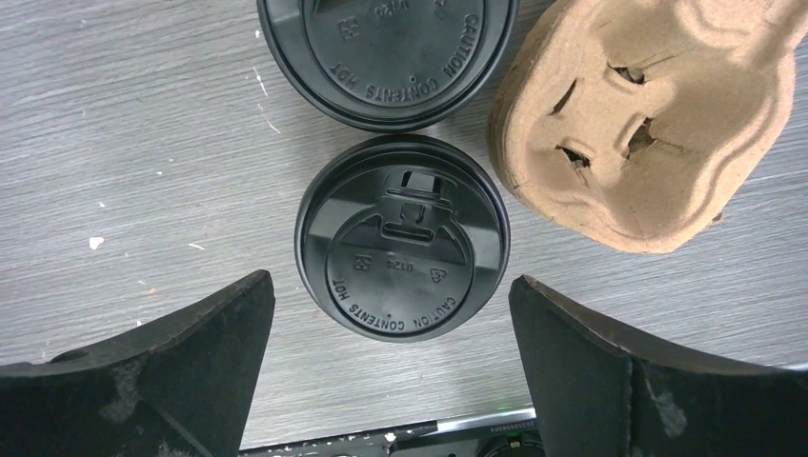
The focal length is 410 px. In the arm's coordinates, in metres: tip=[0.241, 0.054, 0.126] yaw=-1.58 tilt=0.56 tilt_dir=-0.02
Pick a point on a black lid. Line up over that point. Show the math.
Black lid: at (388, 61)
Spot straight below the gripper: (391, 266)
Error right in the picture ≈ -0.001 m
Error up in the picture ≈ 0.075 m
Picture right, in the arm's axes = (cos(yaw), sin(yaw)) = (cos(-1.58), sin(-1.58)) = (-0.009, -1.000)
Picture up, in the arm's axes = (-sin(yaw), cos(yaw)) = (1.000, -0.009)
Move = error right * picture right + error up * picture up = -0.001 * (-0.009, -1.000) + 0.075 * (1.000, -0.009) = (0.075, 0.000) m
Goal = tip + move = (0.241, 0.054) + (0.075, 0.000) = (0.316, 0.054) m
Distance to move = sqrt(0.075^2 + 0.000^2) = 0.075 m
Lined up already (within 0.02 m)? 0.075 >= 0.02, so no
